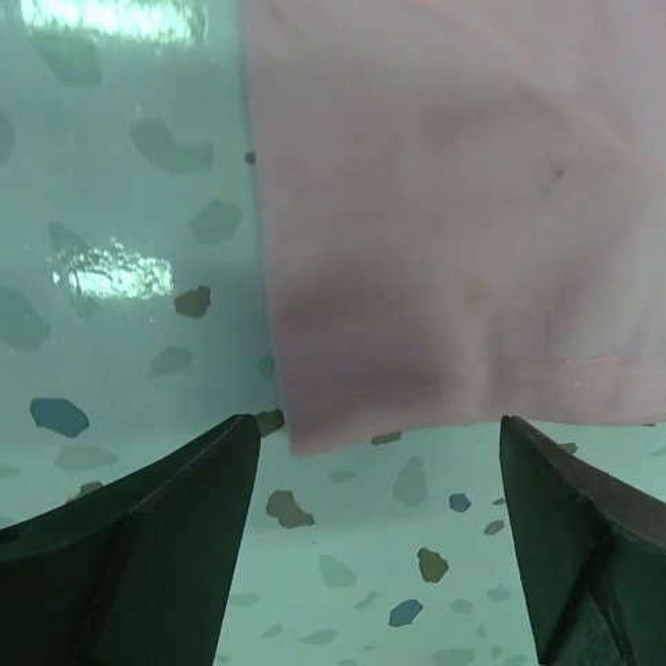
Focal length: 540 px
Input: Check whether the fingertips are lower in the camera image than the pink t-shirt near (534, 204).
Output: Yep.
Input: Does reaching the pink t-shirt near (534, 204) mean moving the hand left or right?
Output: right
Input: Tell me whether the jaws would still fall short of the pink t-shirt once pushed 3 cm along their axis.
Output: Yep.
